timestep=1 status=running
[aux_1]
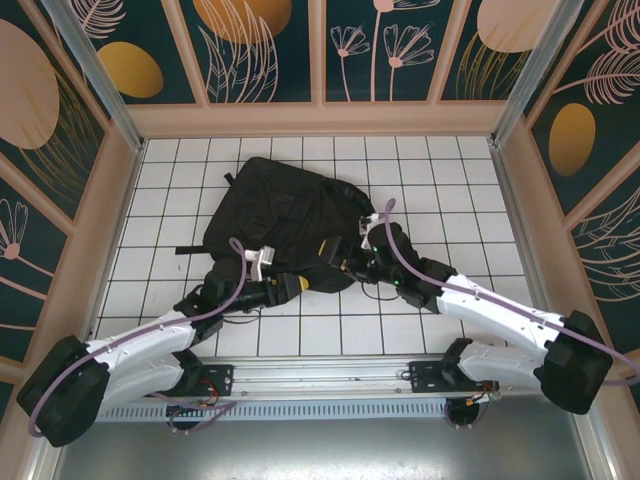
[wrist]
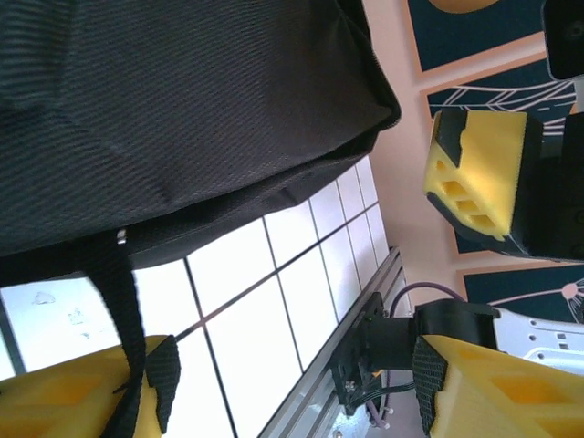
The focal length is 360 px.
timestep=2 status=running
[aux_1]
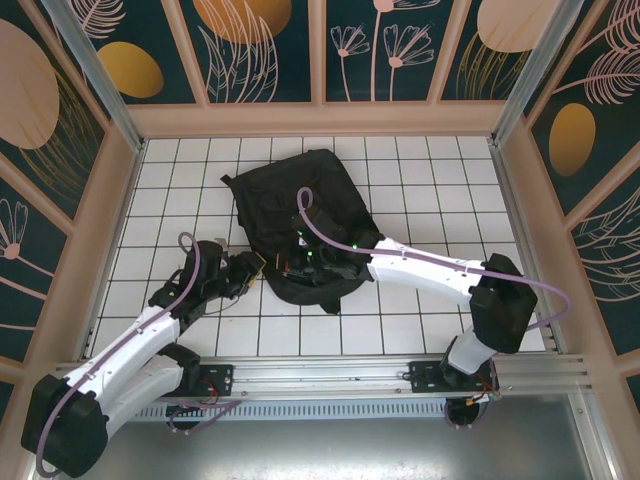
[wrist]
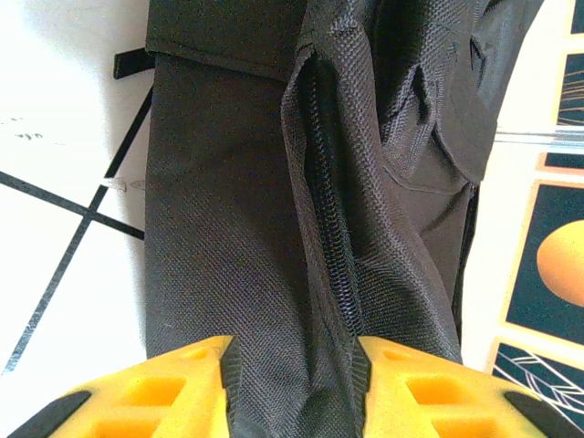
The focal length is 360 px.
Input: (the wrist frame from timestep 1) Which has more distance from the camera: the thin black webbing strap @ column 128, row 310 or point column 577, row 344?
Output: Point column 577, row 344 is more distant.
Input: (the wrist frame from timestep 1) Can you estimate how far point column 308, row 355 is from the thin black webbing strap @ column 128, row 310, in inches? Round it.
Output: It comes to 12 in.
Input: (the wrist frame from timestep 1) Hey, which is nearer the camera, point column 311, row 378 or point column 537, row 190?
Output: Closer: point column 537, row 190
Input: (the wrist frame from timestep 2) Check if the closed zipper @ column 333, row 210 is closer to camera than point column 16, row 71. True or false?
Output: true
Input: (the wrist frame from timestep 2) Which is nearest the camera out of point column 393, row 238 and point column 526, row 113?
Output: Point column 393, row 238, by the look of it.
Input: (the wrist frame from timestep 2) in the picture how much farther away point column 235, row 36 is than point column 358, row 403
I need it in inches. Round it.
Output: by 1 in
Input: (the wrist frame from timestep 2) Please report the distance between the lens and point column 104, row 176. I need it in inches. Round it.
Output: I'd estimate 6 in.
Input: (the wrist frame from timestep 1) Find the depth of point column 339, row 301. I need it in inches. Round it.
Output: That's 17 in.
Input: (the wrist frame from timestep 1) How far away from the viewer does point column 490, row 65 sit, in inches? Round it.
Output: The depth is 24 in.
